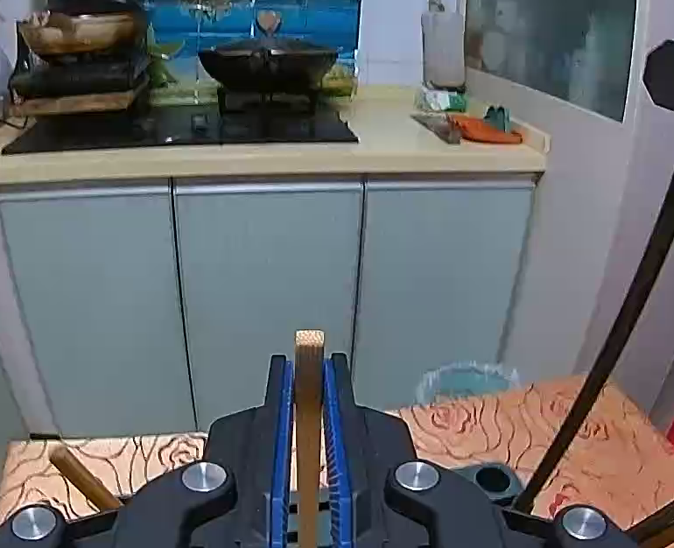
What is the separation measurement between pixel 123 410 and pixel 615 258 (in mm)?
1107

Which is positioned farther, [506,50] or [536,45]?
[506,50]

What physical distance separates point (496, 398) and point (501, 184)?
24.91 inches

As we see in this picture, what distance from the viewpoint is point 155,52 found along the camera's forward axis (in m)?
1.318

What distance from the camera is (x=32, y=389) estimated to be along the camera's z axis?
1.122 meters

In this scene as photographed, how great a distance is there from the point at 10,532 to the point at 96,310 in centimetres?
109.1

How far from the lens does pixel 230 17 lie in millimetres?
1308

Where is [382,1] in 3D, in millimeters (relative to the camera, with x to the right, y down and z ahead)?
(138, -754, 1363)

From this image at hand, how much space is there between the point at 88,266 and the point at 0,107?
0.561m

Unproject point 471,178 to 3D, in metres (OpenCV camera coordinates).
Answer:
(0.273, -0.190, 1.055)

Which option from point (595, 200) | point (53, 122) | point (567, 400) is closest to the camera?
point (567, 400)

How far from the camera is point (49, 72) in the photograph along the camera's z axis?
95.9cm

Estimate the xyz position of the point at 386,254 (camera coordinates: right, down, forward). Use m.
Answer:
(0.101, -0.040, 1.100)

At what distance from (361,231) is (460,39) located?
2.285ft

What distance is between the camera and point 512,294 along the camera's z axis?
1.217m

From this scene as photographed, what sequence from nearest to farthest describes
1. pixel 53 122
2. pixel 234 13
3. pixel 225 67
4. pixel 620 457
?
pixel 620 457, pixel 225 67, pixel 53 122, pixel 234 13

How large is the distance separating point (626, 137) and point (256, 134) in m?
0.712

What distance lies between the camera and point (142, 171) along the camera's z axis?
0.928 metres

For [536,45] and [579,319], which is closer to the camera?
[579,319]

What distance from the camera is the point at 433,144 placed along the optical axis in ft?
3.553

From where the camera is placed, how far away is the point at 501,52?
1.221 meters

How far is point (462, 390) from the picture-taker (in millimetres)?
1251

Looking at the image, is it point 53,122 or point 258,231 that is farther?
point 53,122
